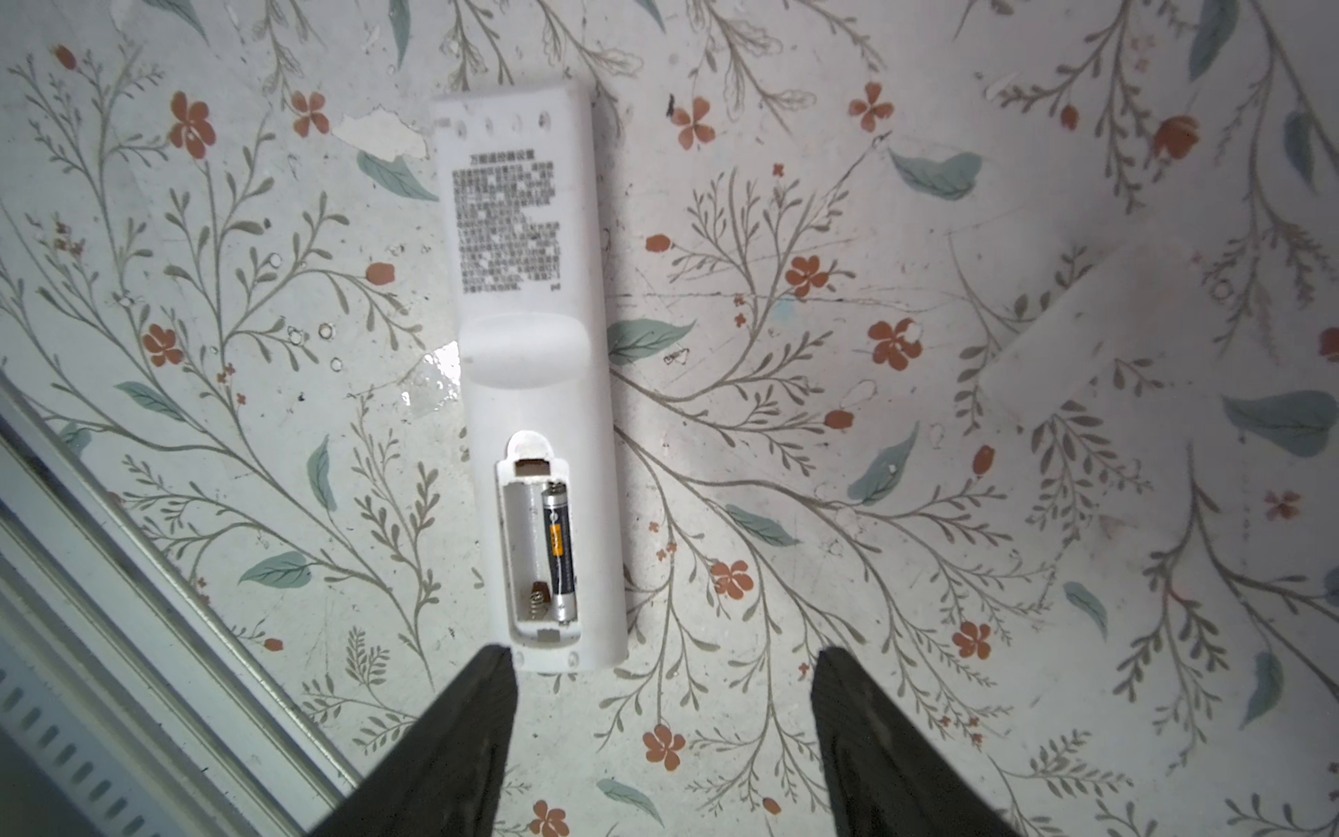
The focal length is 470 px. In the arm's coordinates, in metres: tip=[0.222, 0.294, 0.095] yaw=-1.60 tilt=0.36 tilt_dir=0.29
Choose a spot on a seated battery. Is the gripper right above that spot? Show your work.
Seated battery: at (560, 552)
Where the gripper would land: (684, 525)
Gap right in the image ≈ -0.040 m
Gap up in the image ≈ -0.003 m
Image right, in the arm's axes = (cos(yaw), sin(yaw)) = (cos(-1.60), sin(-1.60)) = (-0.029, -1.000)
Image up, in the arm's axes = (-sin(yaw), cos(yaw)) = (1.000, -0.029)
Move = gap right × image right + gap up × image up = -0.040 × (-0.029, -1.000) + (-0.003) × (1.000, -0.029) = (-0.002, 0.040) m
Target = tip + move = (0.222, 0.294) + (-0.002, 0.040) = (0.220, 0.334) m
Length of the move = √((-0.002)² + 0.040²) = 0.040 m
Lined up (within 0.02 m)? 0.040 ≥ 0.02, so no
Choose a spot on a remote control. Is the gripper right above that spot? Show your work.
Remote control: at (535, 348)
Where the gripper would land: (684, 525)
Gap right in the image ≈ -0.045 m
Gap up in the image ≈ 0.061 m
Image right, in the arm's axes = (cos(yaw), sin(yaw)) = (cos(-1.60), sin(-1.60)) = (-0.029, -1.000)
Image up, in the arm's axes = (-sin(yaw), cos(yaw)) = (1.000, -0.029)
Move = gap right × image right + gap up × image up = -0.045 × (-0.029, -1.000) + 0.061 × (1.000, -0.029) = (0.062, 0.043) m
Target = tip + move = (0.222, 0.294) + (0.062, 0.043) = (0.284, 0.337) m
Length of the move = √(0.062² + 0.043²) = 0.075 m
Lined up (within 0.02 m)? 0.075 ≥ 0.02, so no
